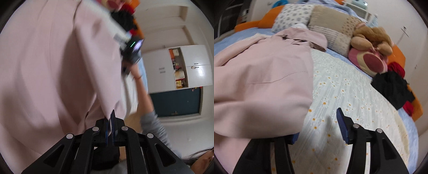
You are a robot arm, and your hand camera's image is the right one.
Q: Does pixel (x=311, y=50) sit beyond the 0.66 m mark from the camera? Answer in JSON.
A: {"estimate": false}
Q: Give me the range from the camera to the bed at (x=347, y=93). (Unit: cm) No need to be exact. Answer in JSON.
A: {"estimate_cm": 21}
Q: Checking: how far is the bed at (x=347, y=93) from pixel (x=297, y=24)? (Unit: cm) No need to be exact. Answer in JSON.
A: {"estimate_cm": 64}
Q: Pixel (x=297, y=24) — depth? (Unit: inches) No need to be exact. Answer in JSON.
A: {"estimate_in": 20}
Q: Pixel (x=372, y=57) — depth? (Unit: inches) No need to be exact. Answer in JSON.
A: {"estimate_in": 18}
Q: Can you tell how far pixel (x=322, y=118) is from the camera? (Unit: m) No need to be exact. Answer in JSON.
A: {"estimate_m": 0.13}
